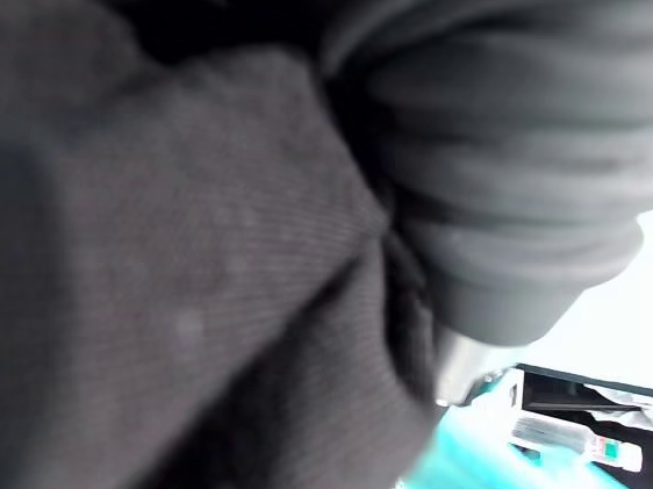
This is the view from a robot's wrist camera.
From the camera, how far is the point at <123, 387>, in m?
about 0.041 m
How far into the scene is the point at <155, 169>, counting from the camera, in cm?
about 6.4 cm
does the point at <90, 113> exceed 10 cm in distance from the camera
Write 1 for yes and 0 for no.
0
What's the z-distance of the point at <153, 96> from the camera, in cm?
about 6.9 cm
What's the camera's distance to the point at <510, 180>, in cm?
about 7.1 cm
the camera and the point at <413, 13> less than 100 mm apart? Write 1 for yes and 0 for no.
1
